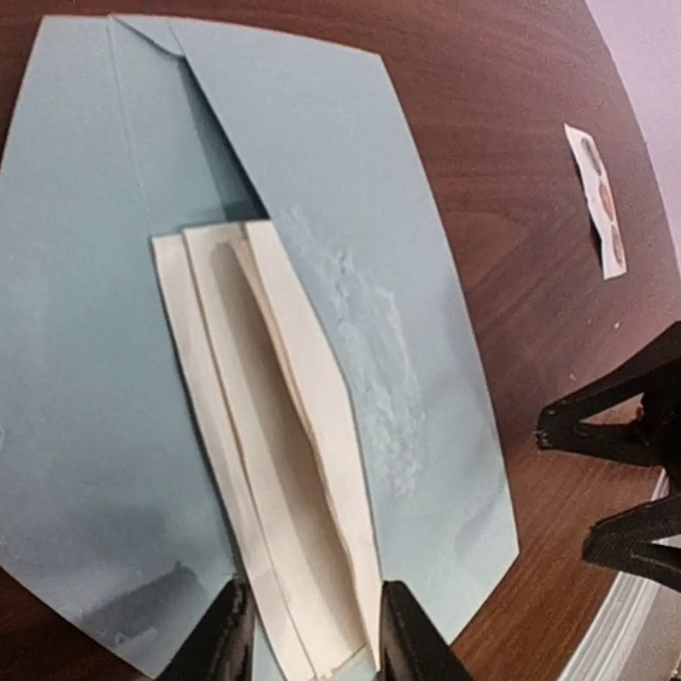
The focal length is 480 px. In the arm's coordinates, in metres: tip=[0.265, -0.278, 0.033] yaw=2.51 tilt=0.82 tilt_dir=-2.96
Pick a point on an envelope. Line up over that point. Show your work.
Envelope: pixel (159, 126)
Where the gripper would land: (256, 572)
Error right in the image ≈ -0.033 m
Error up in the image ≈ 0.113 m
Image right, in the arm's axes = (cos(yaw), sin(yaw)) = (cos(2.51), sin(2.51)) = (-0.807, 0.590)
Image up, in the arm's axes = (-sin(yaw), cos(yaw)) = (-0.590, -0.807)
Move = error right × image right + error up × image up = -0.033 × (-0.807, 0.590) + 0.113 × (-0.590, -0.807) = (-0.040, -0.111) m
Target = tip + move = (0.265, -0.278) + (-0.040, -0.111) = (0.225, -0.389) m
Distance to move = √((-0.040)² + (-0.111)²) = 0.118 m
Lined up before the move (within 0.02 m)? 0.118 ≥ 0.02, so no
